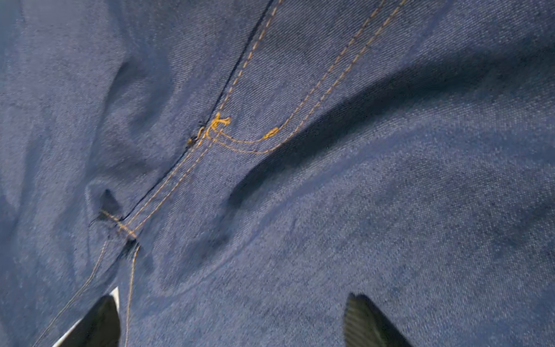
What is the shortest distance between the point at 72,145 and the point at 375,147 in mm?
220

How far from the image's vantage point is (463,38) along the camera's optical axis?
0.146 m

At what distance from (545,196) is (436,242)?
48 mm

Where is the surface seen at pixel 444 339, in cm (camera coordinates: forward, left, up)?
(21.4, -8.6, -8.0)

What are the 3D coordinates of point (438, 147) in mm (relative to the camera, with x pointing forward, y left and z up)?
(167, -70, 12)

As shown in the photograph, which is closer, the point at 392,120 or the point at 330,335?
the point at 392,120

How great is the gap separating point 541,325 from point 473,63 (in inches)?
4.81

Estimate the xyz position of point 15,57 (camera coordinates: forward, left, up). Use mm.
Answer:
(216, 187, 76)

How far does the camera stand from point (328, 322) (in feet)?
0.784

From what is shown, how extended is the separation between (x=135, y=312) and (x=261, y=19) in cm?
26.1

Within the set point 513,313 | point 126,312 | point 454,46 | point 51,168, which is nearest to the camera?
point 454,46

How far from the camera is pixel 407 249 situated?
0.197 m

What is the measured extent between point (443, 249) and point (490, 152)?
0.053 m

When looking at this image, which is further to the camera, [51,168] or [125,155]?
[51,168]

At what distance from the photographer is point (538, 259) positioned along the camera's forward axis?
177 mm

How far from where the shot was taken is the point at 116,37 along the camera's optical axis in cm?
18.7

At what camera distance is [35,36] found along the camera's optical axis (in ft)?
0.654

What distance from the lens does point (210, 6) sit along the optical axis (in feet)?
0.481

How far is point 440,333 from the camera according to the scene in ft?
0.701

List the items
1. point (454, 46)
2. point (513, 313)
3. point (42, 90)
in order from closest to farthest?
point (454, 46) < point (513, 313) < point (42, 90)

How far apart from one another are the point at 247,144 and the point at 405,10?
0.094 meters

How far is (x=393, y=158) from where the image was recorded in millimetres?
177
